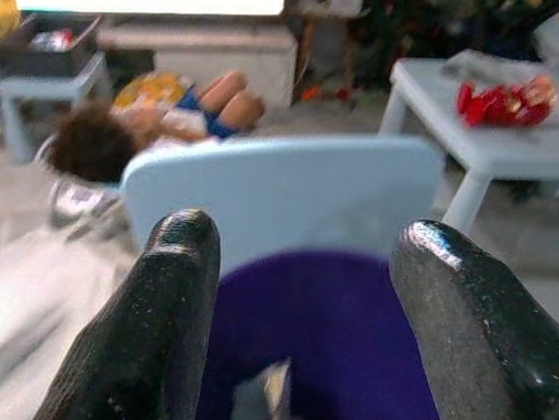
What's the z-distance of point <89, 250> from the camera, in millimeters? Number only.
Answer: 1135
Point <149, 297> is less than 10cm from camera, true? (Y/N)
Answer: Y
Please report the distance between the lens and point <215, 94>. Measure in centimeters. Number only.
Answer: 118.6
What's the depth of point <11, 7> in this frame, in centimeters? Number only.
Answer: 130.1
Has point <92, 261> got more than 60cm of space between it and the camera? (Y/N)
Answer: Y
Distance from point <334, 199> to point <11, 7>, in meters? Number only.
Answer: 1.305
